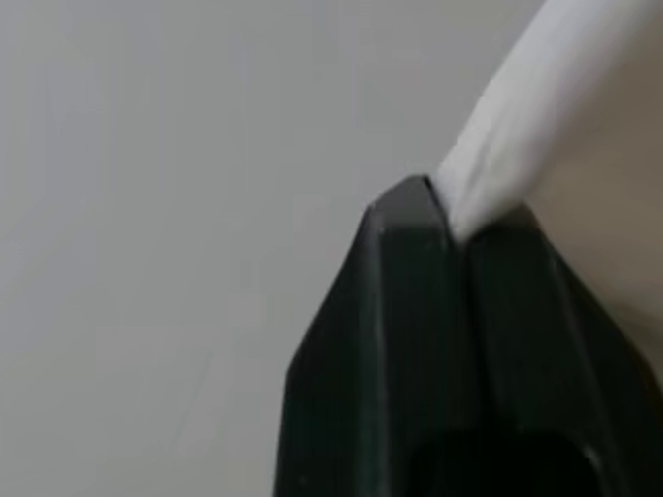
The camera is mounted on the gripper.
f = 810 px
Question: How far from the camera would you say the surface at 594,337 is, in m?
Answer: Close to 0.069 meters.

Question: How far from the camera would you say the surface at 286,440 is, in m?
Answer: Close to 0.067 meters.

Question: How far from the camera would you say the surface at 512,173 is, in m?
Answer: Close to 0.083 meters.

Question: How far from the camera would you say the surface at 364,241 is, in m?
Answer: Close to 0.078 meters.

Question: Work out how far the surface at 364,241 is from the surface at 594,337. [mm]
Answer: Close to 23 millimeters.

